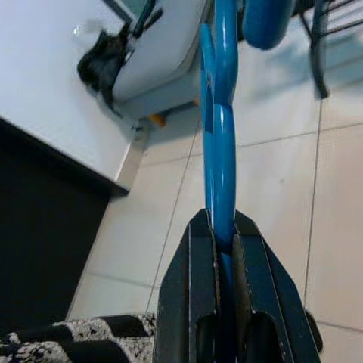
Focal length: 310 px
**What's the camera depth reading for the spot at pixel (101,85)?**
1202 millimeters

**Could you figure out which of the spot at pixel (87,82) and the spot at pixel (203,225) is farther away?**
the spot at pixel (87,82)

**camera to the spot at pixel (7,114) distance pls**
1085 millimeters

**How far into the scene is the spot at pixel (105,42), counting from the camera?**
1207 millimeters

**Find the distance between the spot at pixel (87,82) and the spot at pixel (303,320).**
1341 millimeters

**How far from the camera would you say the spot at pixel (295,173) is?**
863 millimeters

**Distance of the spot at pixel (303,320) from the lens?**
63 millimeters

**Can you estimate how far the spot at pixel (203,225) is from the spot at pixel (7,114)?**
1201 millimeters

